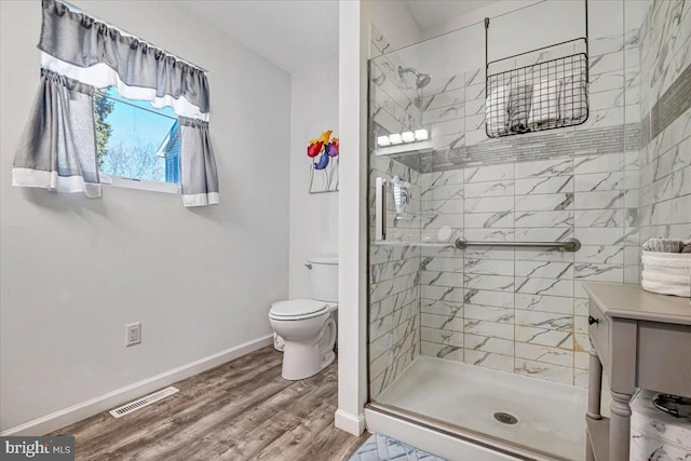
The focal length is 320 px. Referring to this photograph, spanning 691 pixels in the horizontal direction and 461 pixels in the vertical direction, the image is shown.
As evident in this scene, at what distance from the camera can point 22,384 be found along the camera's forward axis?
144 centimetres

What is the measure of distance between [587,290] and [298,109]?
99.9 inches

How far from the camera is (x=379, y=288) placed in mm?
1726

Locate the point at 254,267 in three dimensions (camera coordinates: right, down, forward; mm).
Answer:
(-730, 294, 2590)

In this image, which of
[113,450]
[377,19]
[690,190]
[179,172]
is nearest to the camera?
[690,190]

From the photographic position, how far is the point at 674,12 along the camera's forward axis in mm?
1223

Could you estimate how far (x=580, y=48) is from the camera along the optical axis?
1771 millimetres

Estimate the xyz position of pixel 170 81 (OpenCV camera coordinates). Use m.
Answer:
(-1.09, -0.93, 2.01)

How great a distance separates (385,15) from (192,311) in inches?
85.6

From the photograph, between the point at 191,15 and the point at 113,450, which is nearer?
the point at 113,450

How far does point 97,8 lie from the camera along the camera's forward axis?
5.57 ft

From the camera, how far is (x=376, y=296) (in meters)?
1.70

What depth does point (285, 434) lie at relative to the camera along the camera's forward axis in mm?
1511

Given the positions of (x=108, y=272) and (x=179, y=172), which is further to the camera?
(x=179, y=172)

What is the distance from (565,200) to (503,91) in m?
0.71

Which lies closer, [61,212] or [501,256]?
[61,212]

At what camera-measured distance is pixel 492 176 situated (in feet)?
6.64

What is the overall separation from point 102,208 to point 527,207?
2.39 m

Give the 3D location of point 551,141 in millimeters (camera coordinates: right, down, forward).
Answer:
(1176, -506, 1852)

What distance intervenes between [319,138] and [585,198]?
1875mm

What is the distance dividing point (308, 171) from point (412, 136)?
112cm

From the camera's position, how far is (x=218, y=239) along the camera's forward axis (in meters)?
2.32

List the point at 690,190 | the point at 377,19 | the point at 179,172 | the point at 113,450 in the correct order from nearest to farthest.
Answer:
the point at 690,190 < the point at 113,450 < the point at 377,19 < the point at 179,172
